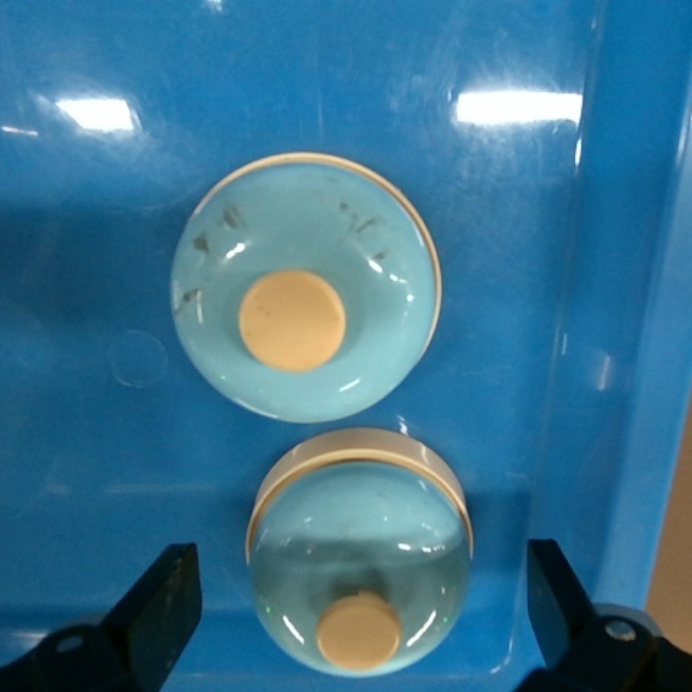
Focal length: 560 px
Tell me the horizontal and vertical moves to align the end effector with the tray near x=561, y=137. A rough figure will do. Right 51mm, up 114mm
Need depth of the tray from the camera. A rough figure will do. 138mm
